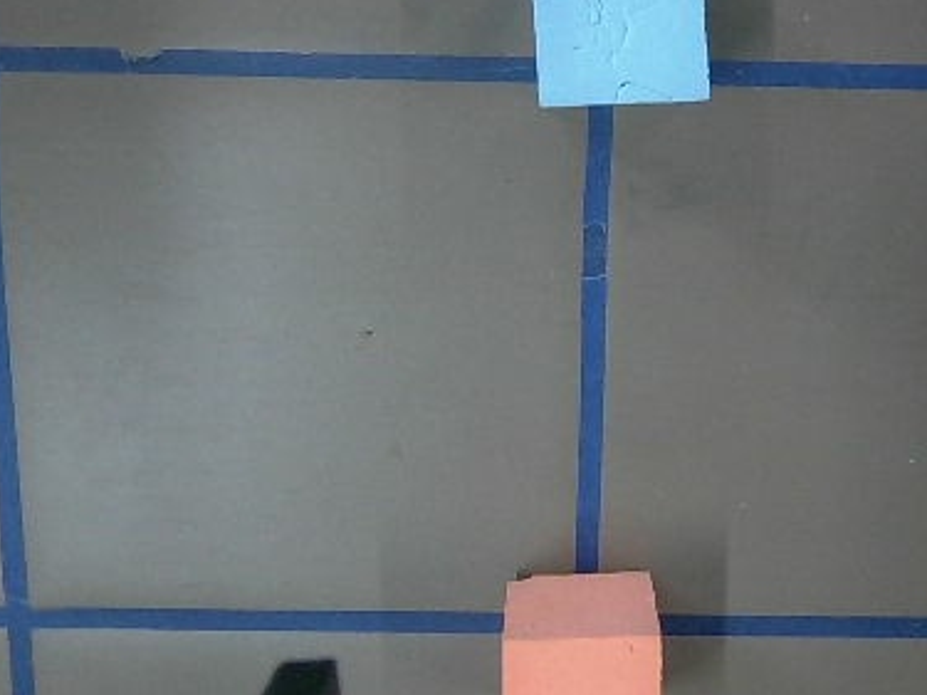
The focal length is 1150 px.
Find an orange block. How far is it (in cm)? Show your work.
Position in the image: (579, 654)
Opposite edges: (502, 677), (660, 673)
Span in the image = √((660 - 502)² + (677 - 673)²) = 158 px
True span ≈ 6.1 cm
Distance = focal length × true span / span in the image = 1150 × 6.1 / 158 = 44.4 cm
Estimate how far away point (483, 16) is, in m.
0.455
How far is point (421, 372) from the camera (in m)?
0.481
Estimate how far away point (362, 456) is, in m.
0.487
